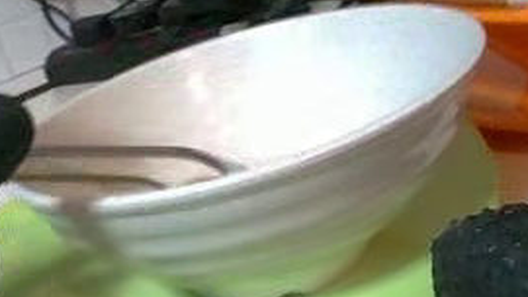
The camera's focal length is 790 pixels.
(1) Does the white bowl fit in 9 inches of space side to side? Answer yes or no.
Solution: Yes.
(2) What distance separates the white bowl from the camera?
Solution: I'd say 11.2 inches.
